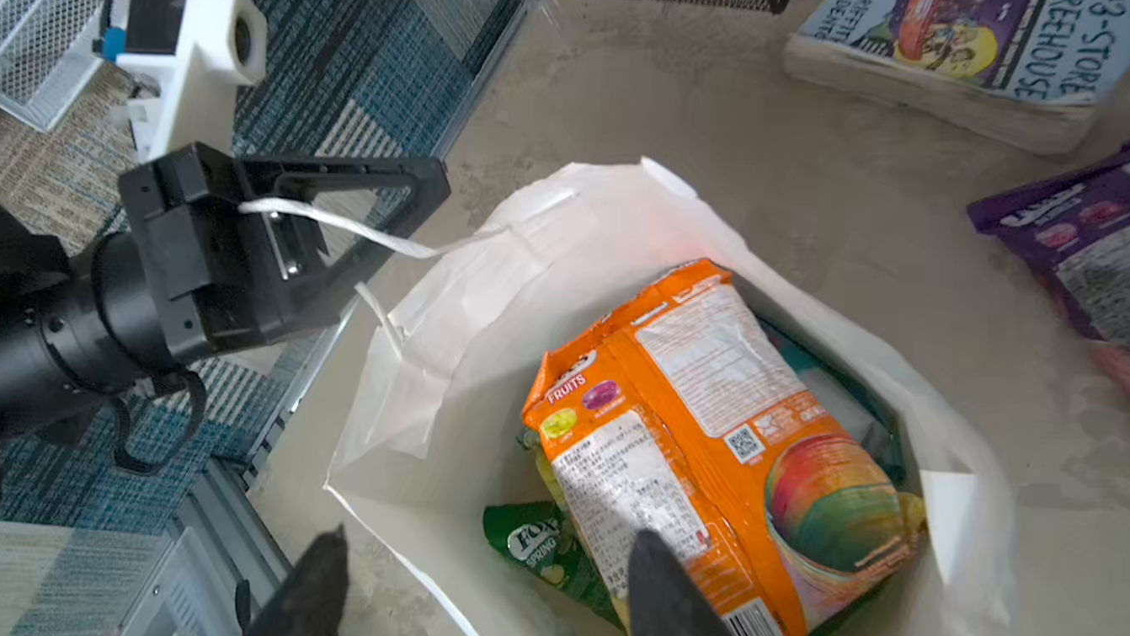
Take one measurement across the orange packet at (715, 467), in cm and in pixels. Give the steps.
Actual size ≈ 11.6 cm
Opposite edges: (595, 562), (812, 393)
Size in the image = √((812 - 595)² + (562 - 393)²) = 275 px
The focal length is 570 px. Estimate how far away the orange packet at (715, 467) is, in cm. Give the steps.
Depth = focal length · actual size / size in the image = 570 · 11.6 / 275 = 24.0 cm
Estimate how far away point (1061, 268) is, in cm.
33.3
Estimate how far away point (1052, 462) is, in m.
0.32
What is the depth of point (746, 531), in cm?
22.3
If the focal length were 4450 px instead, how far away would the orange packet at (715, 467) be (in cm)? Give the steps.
Depth = focal length · actual size / size in the image = 4450 · 11.6 / 275 = 187.7 cm
